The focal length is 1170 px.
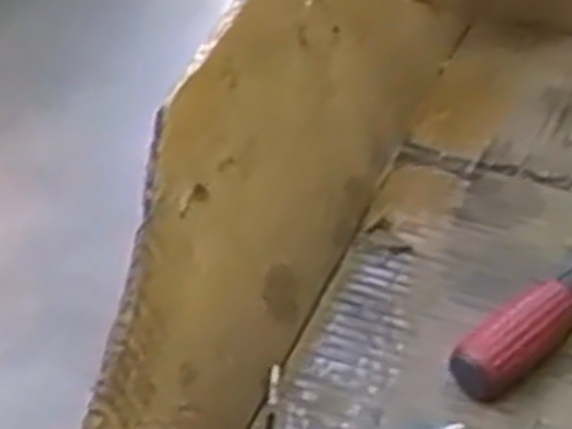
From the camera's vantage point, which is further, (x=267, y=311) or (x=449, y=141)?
(x=449, y=141)

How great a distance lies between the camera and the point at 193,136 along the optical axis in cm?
54.3

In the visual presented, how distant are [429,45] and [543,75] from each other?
7.7cm

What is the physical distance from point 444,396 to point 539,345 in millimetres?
56

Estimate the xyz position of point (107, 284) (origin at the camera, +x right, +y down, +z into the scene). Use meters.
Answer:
(-0.254, 0.100, 1.665)

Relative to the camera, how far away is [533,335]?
0.58 metres

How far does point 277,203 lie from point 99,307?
1078 mm

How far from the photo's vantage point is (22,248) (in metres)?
1.75

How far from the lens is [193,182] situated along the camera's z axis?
0.54 meters

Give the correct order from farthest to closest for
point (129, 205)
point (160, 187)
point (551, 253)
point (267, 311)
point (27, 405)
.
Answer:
point (129, 205), point (27, 405), point (551, 253), point (267, 311), point (160, 187)

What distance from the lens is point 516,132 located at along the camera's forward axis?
0.70m

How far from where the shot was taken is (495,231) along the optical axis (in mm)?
664

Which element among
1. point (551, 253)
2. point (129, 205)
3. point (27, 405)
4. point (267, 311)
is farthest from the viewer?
point (129, 205)

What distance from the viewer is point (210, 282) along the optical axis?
1.820ft

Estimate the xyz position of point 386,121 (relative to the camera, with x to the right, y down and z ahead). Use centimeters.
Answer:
(6.0, -5.6, 70.5)

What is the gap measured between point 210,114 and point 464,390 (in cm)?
18.2

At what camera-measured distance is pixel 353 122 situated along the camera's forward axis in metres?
0.68

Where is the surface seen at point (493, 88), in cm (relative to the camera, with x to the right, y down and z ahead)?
(13.0, -7.9, 73.8)

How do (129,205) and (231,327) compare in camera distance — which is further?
(129,205)

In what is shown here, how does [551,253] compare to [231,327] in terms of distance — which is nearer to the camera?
[231,327]

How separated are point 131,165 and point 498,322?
51.53 inches

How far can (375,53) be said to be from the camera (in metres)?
0.69

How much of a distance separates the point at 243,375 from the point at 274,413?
24 mm
